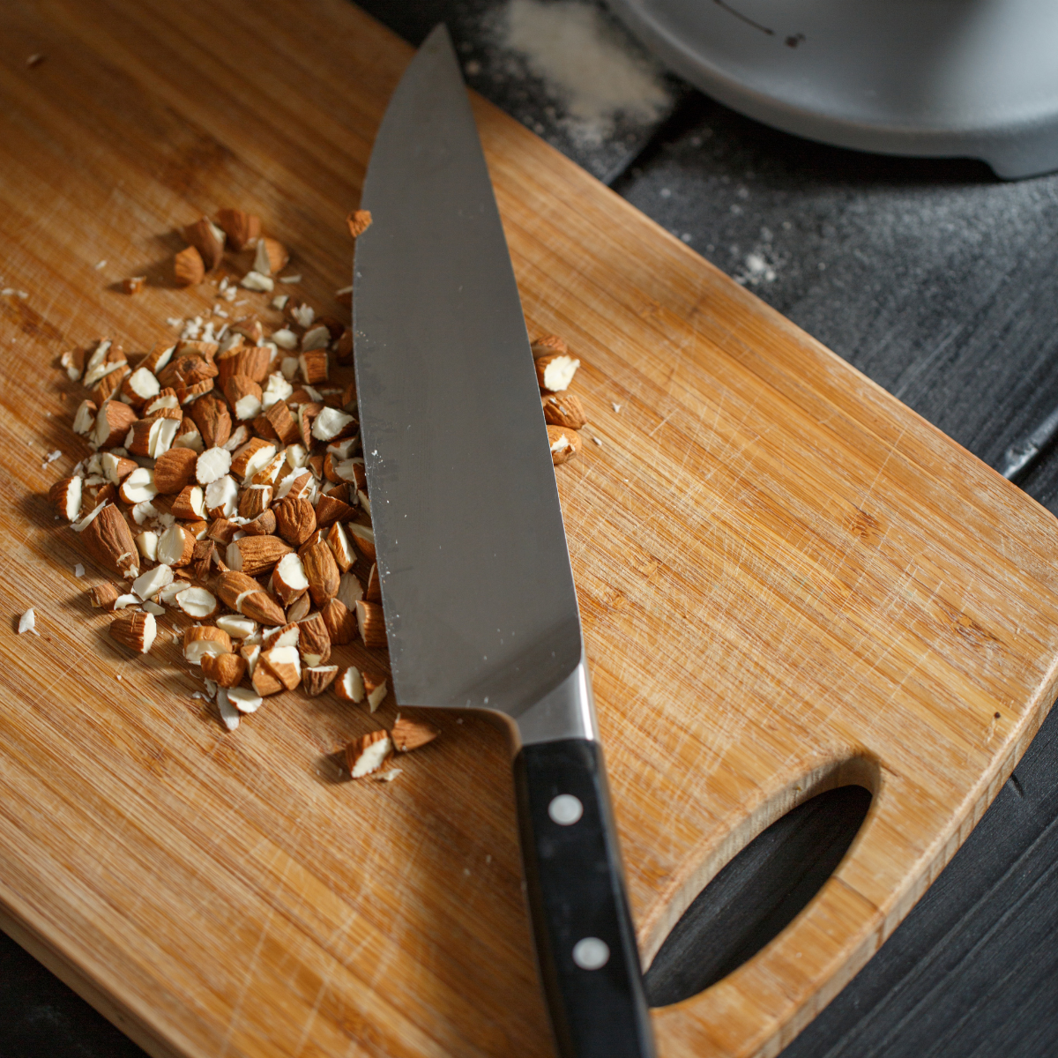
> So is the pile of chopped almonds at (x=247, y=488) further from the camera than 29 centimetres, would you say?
yes
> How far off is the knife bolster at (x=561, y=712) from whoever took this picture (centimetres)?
It's 35.5 centimetres away.
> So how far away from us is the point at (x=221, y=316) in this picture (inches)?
16.9 inches from the camera.
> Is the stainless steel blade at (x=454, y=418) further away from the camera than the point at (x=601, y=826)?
yes
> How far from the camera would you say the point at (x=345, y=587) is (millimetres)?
Estimated at 392 millimetres.
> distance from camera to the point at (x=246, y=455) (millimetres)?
About 401 millimetres.
